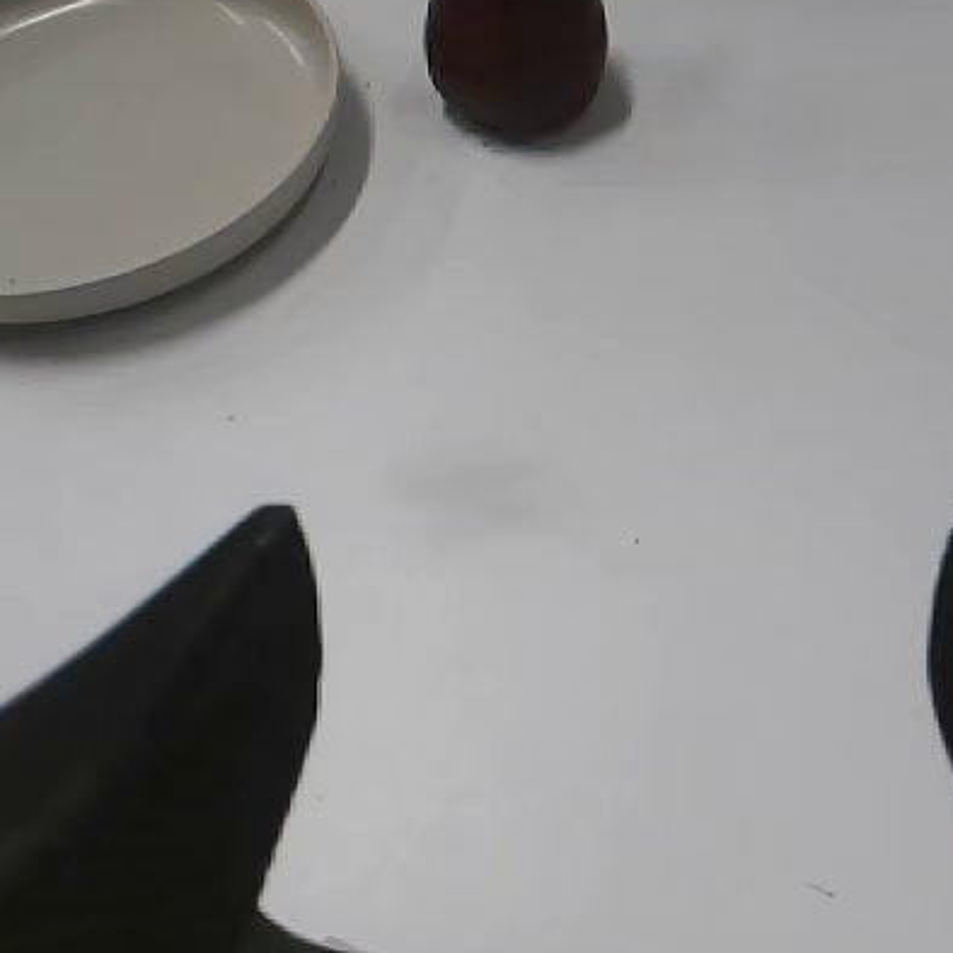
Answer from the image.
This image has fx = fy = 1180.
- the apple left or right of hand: Left.
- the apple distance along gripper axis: 14.0 inches.
